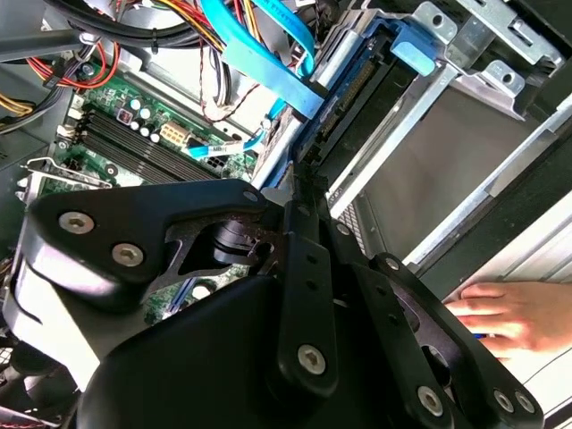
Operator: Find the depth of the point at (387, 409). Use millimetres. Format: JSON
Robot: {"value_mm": 67}
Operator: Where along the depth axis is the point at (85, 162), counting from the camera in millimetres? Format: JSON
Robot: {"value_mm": 313}
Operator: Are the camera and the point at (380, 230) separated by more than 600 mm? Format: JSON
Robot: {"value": false}
